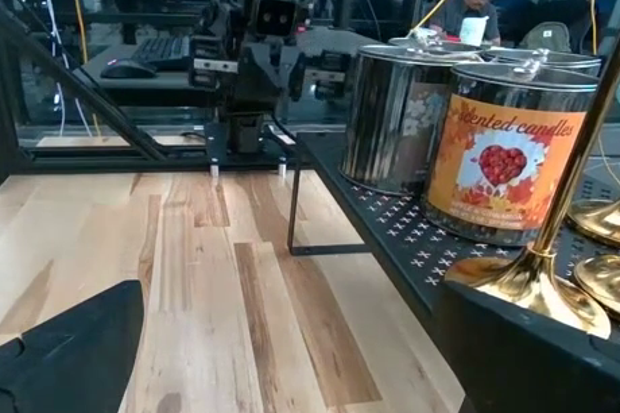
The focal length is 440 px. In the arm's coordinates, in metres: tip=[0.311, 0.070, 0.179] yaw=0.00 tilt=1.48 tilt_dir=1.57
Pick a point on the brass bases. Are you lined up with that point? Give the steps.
Brass bases: pixel (612, 235)
Spot straight below the gripper: below the image
Offset right in the image: about 0.199 m
Offset up in the image: about 0.136 m
Image right, in the arm's axes = (cos(yaw), sin(yaw)) = (cos(0.00), sin(0.00)) = (1.000, 0.000)
Image up, in the arm's axes = (-sin(yaw), cos(yaw)) = (0.000, 1.000)
Move = offset right * image right + offset up * image up = 0.199 * (1.000, 0.000) + 0.136 * (0.000, 1.000) = (0.199, 0.136) m
Goal = tip + move = (0.311, 0.070) + (0.199, 0.136) = (0.510, 0.206) m
Length of the move = sqrt(0.199^2 + 0.136^2) = 0.241 m
Lined up (within 0.02 m)? 0.241 >= 0.02, so no
